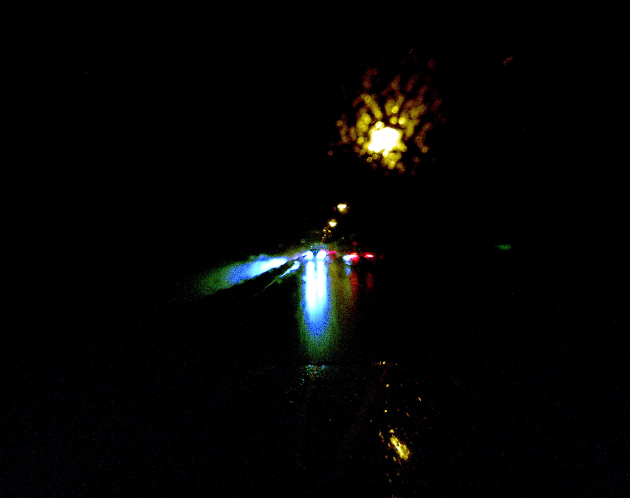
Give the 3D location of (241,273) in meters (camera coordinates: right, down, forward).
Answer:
(-3.35, 1.00, 9.97)

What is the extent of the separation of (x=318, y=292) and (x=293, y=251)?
2366 cm

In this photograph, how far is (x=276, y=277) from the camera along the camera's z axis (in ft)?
40.4

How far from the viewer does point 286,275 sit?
14.8 m

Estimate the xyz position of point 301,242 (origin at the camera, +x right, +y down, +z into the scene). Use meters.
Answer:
(-3.20, -1.87, 47.41)

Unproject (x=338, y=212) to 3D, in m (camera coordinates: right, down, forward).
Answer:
(2.14, -3.72, 20.91)

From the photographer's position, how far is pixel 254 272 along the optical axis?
11.8 m

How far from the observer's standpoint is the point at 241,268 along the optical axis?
33.1 feet

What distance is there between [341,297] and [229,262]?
461cm

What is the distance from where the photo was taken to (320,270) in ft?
54.8

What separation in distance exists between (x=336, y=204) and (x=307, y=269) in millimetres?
5813

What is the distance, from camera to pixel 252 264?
11.5 meters

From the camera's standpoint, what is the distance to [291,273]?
15814 millimetres

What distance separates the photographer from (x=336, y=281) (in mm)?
11002

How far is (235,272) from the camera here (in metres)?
9.06

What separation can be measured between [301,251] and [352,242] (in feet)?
35.7

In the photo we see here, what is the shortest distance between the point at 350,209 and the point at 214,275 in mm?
14650
